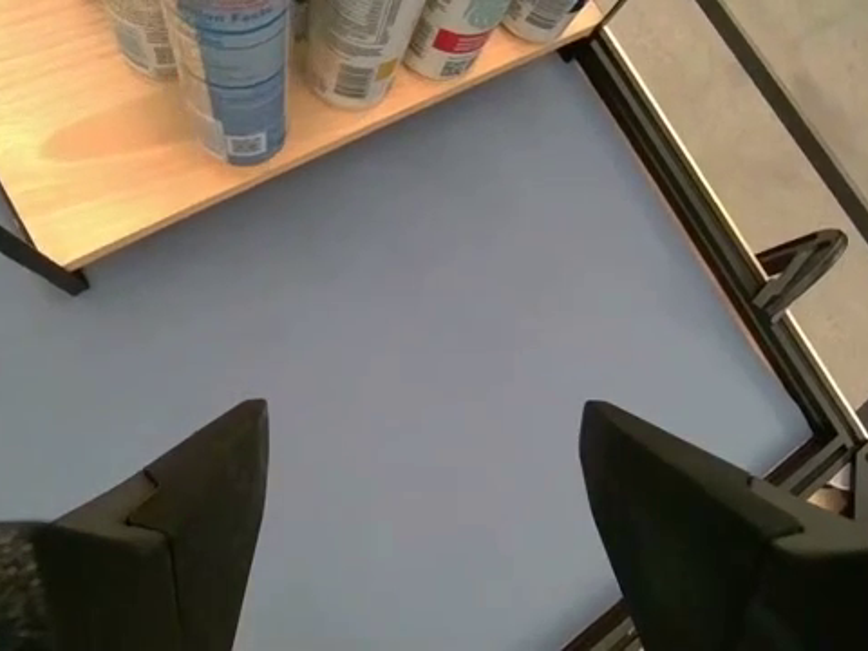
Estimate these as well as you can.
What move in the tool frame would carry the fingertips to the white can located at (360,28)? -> Left: 0.7 in; up: 3.7 in; forward: 8.6 in.
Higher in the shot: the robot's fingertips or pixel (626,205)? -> Pixel (626,205).
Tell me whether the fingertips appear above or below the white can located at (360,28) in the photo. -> Below.
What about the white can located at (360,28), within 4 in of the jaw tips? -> No.
